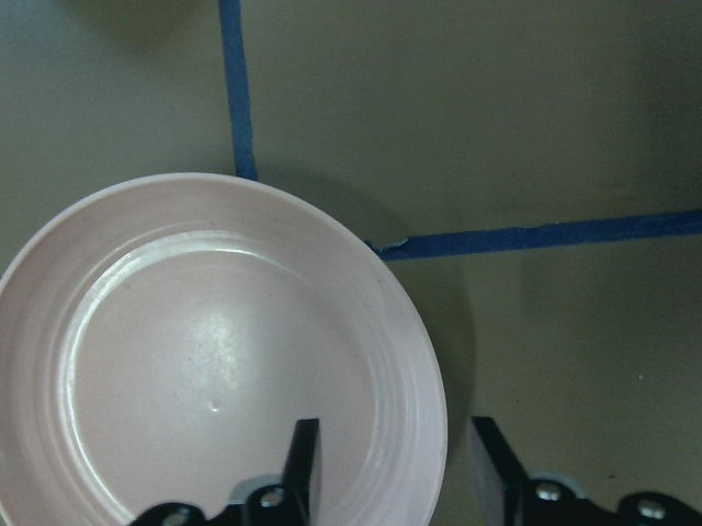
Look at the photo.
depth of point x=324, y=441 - 23.9 cm
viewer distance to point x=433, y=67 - 22.9 cm
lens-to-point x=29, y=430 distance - 23.4 cm
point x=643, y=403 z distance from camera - 22.9 cm
